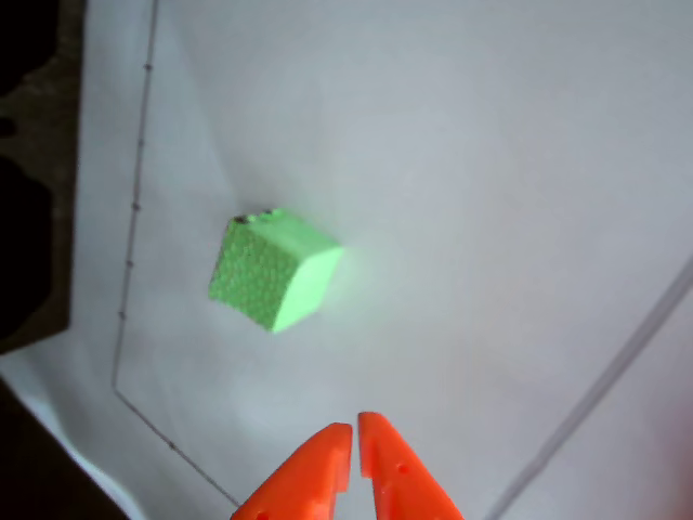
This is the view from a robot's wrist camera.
[request] What depth would a depth sensor at the camera report for pixel (658, 388)? Give it in millimeters. Format: JSON
[reply] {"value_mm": 98}
[request] Give me the depth of pixel (429, 381). Give it in millimeters. Format: JSON
[reply] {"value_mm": 140}
[request] How far apart, point to point, are pixel (658, 388) and pixel (620, 57)? Give it in millimeters. Format: JSON
[reply] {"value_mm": 84}
[request] What's the z-distance of pixel (246, 46) from the camera? Give it in millimeters. Format: JSON
[reply] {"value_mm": 144}
